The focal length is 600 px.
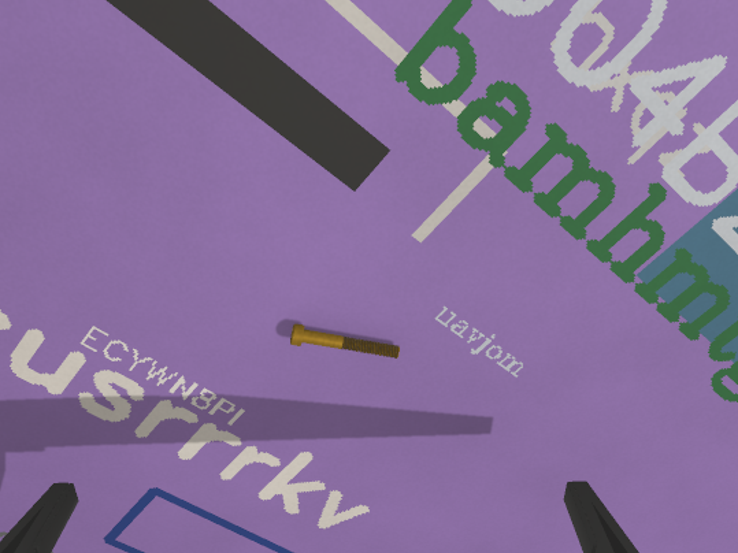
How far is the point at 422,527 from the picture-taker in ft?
0.540

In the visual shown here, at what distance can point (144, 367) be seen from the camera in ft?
0.438

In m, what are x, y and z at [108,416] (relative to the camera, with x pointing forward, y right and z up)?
(0.140, -0.061, -0.033)

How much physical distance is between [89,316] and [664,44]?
12.3 cm

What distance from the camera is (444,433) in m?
0.148

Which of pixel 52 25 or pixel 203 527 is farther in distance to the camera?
pixel 203 527

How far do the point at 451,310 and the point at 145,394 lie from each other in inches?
2.84

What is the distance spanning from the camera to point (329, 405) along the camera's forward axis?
0.142 meters

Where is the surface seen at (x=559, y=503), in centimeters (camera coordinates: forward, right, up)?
(16.3, 5.2, -6.1)

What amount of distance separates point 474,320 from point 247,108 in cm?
6.5

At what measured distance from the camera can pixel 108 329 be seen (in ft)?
0.420

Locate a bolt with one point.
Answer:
(341,342)

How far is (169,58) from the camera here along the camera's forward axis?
102 millimetres

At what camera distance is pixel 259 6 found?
9.9 centimetres

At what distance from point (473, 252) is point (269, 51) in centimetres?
5.5

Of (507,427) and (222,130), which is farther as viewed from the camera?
(507,427)

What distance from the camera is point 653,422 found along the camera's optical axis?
0.150 metres
